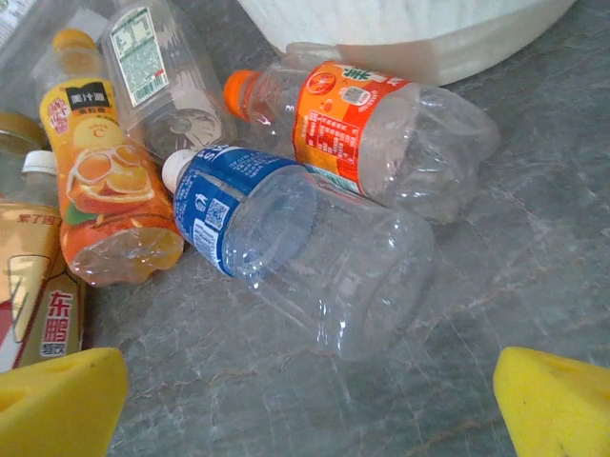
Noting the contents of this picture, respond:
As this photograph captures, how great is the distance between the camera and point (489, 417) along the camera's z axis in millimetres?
161

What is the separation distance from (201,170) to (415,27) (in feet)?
0.383

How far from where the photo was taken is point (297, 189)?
0.163 metres

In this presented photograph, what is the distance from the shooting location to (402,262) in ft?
0.499

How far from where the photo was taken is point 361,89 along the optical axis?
0.167 metres

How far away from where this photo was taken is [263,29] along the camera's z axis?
21.9 centimetres

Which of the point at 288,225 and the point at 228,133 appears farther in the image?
the point at 228,133

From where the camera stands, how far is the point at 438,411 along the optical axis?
0.169m

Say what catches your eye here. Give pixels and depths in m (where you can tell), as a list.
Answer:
- white-labelled bottle (157,71): 0.212 m
- orange juice bottle (105,191): 0.204 m
- white bin (429,38): 0.168 m
- clear blue-labelled bottle (305,248)
- grey marbled desk (543,219): 0.176 m
- orange-labelled bottle (371,133): 0.162 m

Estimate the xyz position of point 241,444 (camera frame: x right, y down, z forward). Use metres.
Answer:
(-0.036, 0.116, 0.195)

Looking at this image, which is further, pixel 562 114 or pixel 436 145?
pixel 562 114

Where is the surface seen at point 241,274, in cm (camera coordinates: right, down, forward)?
(-3.0, 2.2, 16.6)

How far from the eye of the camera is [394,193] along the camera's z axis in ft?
0.537

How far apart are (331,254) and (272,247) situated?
26 mm

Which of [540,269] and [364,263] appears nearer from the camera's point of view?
[364,263]

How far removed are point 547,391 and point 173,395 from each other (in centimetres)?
20.2

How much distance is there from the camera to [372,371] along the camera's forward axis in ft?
0.601

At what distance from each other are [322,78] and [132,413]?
0.221 meters
